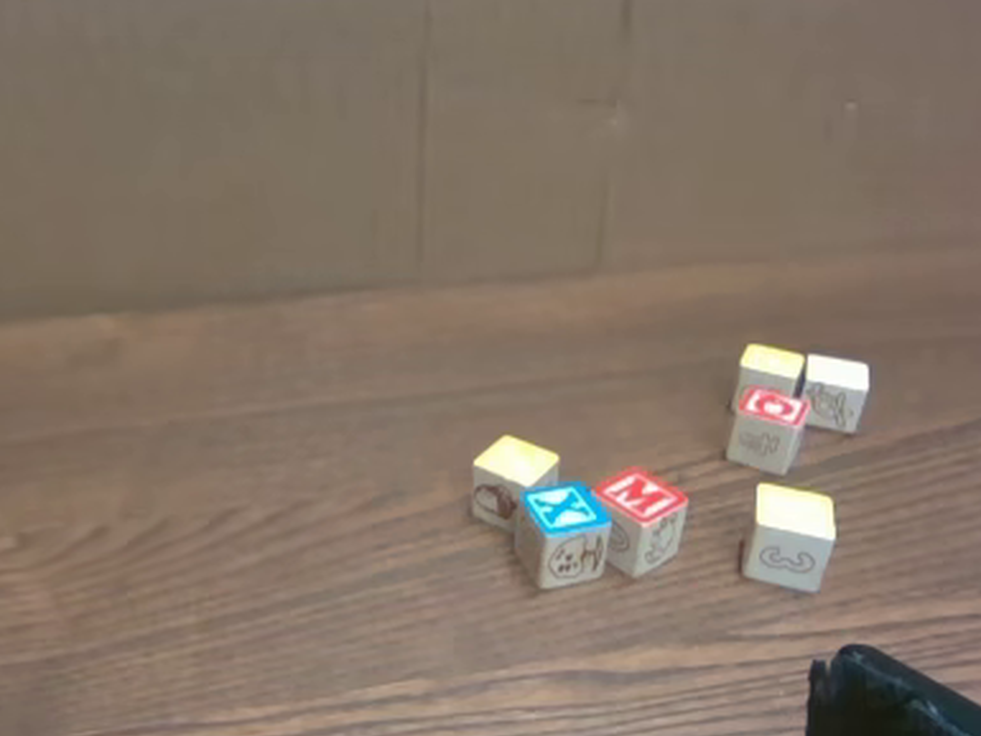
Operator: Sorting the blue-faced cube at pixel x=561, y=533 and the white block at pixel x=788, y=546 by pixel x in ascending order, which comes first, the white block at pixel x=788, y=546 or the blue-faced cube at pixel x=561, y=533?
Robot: The blue-faced cube
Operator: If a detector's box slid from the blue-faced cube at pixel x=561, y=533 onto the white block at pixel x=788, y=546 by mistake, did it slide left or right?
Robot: Right
